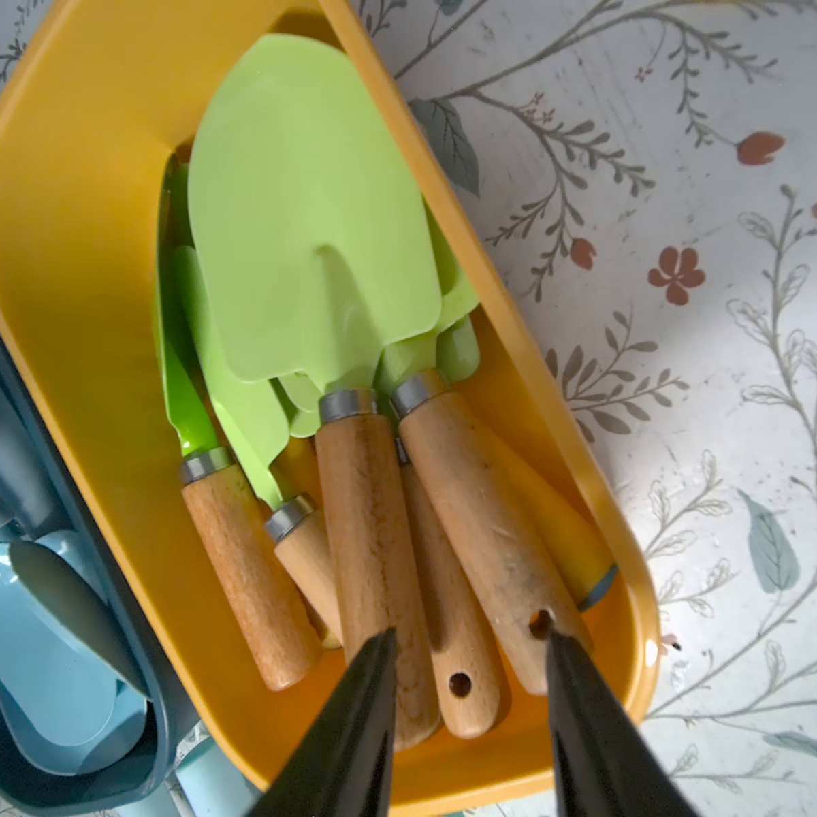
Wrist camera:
Is the green shovels at (308, 233) positioned less than 250 mm from the arm's fingertips? Write 1 for yes and 0 for no. Answer: 1
would 60 mm of forward travel leave the gripper short of the yellow box at (75, 283)
Write 1 for yes and 0 for no. Answer: 1
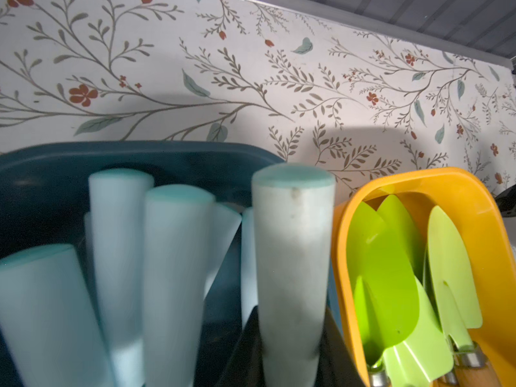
Is the blue box at (80, 157) positioned less than 300 mm from the arm's fingertips? Write 1 for yes and 0 for no. Answer: 1
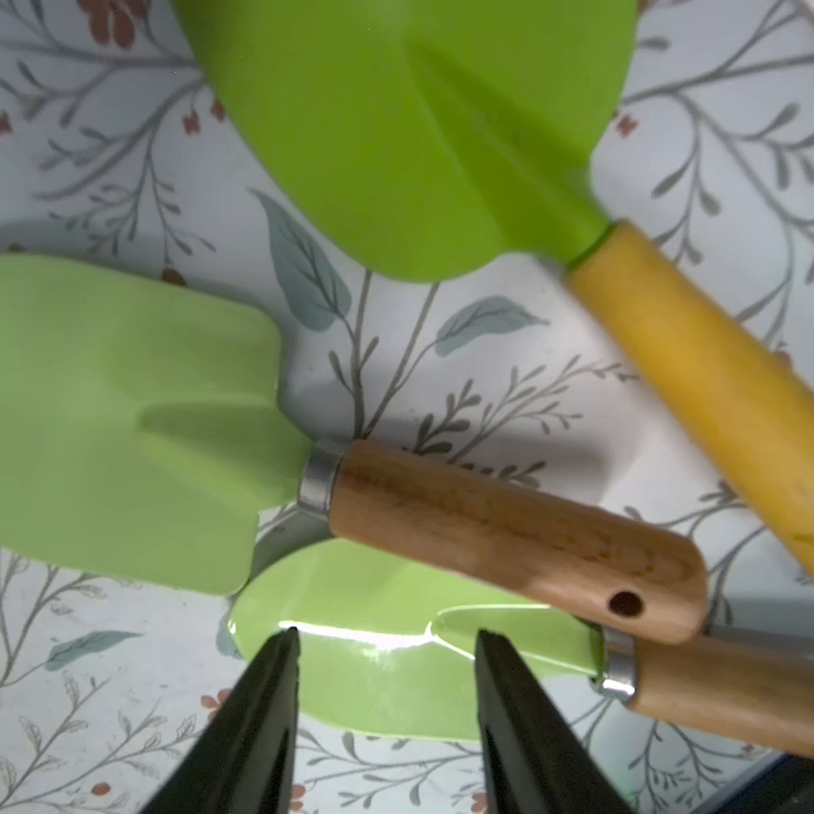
Is the wooden handle at (467, 512) positioned less than 20 mm from the arm's fingertips? Write 1 for yes and 0 for no. Answer: 0
